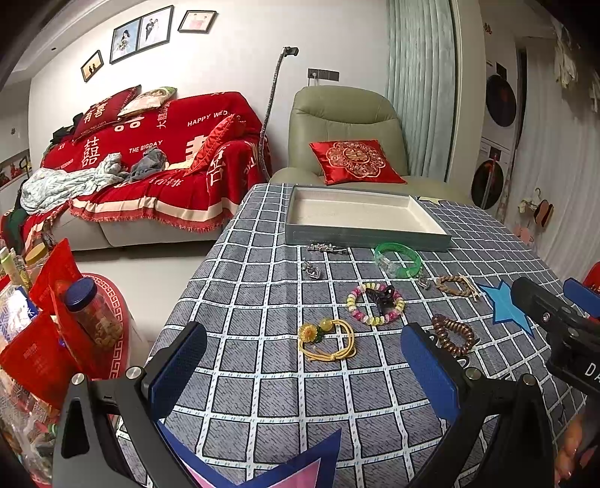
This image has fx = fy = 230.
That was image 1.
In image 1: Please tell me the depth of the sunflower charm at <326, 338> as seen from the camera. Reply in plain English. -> Close to 219 mm.
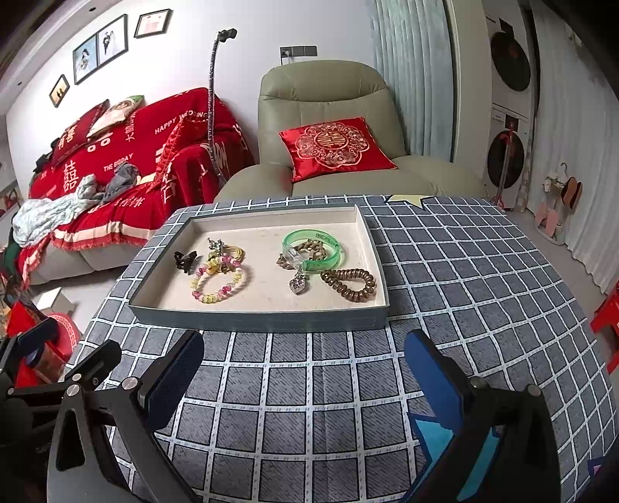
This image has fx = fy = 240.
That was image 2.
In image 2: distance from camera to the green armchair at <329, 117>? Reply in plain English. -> It's 1033 mm away.
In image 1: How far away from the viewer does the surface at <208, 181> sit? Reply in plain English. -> Around 936 mm.
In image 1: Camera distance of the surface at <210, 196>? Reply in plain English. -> 947 mm, roughly.
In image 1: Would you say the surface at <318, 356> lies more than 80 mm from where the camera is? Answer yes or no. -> Yes
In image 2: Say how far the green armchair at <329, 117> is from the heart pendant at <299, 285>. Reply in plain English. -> Close to 1093 mm.
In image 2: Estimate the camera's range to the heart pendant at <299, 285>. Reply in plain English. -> That's 270 mm.
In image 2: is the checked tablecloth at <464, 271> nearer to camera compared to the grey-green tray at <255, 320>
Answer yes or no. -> No
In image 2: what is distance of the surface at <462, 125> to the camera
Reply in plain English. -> Close to 841 mm.
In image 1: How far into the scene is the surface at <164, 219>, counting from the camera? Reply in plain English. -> Roughly 997 mm from the viewpoint.
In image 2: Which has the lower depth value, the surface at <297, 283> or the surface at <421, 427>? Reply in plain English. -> That would be the surface at <421, 427>.
